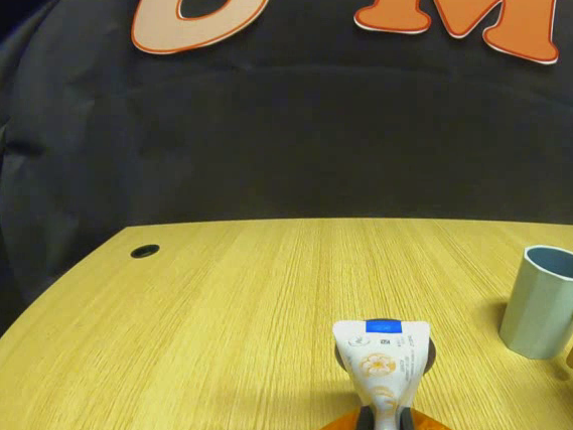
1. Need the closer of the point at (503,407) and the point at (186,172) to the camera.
point at (503,407)
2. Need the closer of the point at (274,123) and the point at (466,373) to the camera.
point at (466,373)
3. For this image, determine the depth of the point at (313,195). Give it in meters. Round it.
0.58
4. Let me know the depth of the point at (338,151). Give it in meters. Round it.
0.53
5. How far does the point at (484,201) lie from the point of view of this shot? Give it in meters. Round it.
0.54
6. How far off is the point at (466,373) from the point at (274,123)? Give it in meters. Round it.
0.48
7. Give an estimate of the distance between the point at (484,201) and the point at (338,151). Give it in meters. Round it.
0.30
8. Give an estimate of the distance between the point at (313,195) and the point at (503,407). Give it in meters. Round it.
0.48
